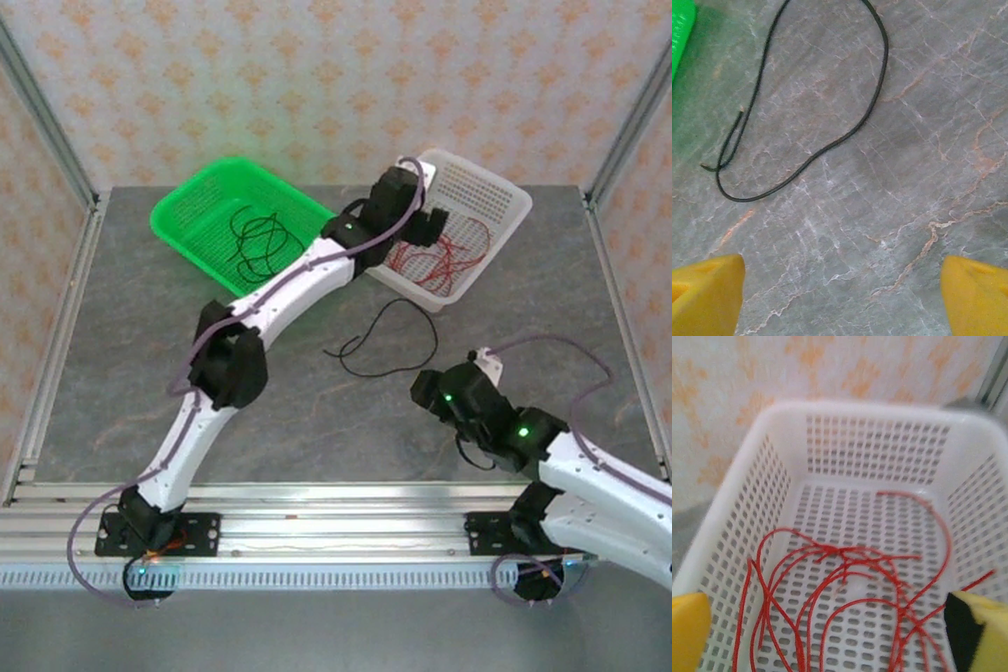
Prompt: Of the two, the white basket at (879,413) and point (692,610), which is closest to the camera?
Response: point (692,610)

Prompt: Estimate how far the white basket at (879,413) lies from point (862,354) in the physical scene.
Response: roughly 87 mm

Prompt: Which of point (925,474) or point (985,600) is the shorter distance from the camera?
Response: point (985,600)

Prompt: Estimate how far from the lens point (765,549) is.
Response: roughly 290 mm

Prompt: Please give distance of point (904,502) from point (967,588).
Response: roughly 128 mm

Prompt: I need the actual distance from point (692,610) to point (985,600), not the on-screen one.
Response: roughly 90 mm

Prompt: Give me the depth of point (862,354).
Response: roughly 338 mm

